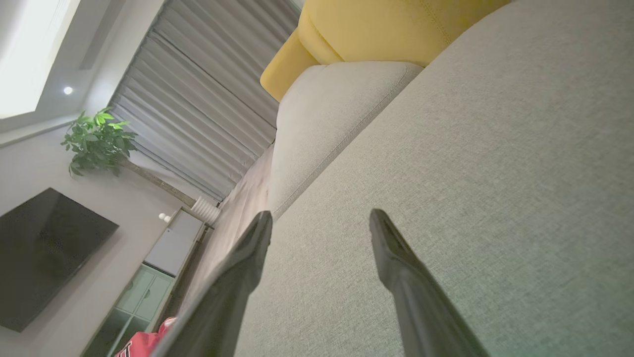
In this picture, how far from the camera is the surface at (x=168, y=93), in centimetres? The camera is 332 cm from the surface at (x=168, y=93).
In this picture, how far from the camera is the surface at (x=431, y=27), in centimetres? The camera is 48 cm from the surface at (x=431, y=27).
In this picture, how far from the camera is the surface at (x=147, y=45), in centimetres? The camera is 302 cm from the surface at (x=147, y=45).
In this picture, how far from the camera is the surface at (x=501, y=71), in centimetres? The camera is 24 cm from the surface at (x=501, y=71).
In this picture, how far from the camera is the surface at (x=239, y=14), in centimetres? The camera is 300 cm from the surface at (x=239, y=14).
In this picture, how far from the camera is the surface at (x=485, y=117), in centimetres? The camera is 22 cm from the surface at (x=485, y=117).
